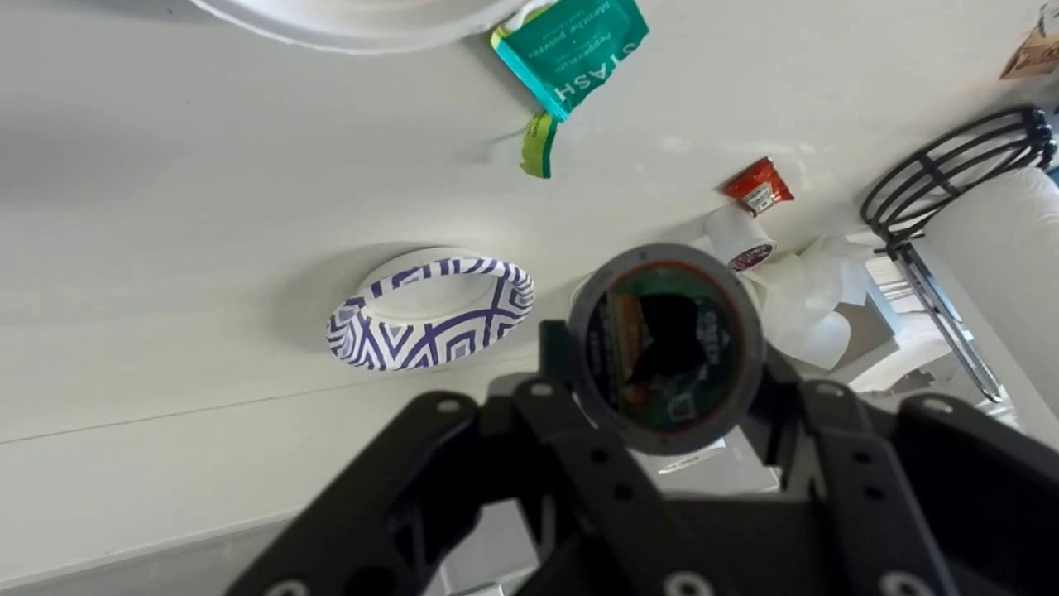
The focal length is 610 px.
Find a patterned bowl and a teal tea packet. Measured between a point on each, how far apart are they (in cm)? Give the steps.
Patterned bowl: at (443, 300), depth ≈ 46.3 cm
Teal tea packet: at (572, 42), depth ≈ 28.7 cm
Offset in the image plane ≈ 15.0 cm
Depth offset = 46.3 - 28.7 = 17.6 cm
Total distance = sqrt(offset in the image plane^2 + depth offset^2) = sqrt(15.0^2 + 17.6^2) = 23.1 cm
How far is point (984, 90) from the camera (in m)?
0.453
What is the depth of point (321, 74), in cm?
27.0
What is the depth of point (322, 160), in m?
0.315
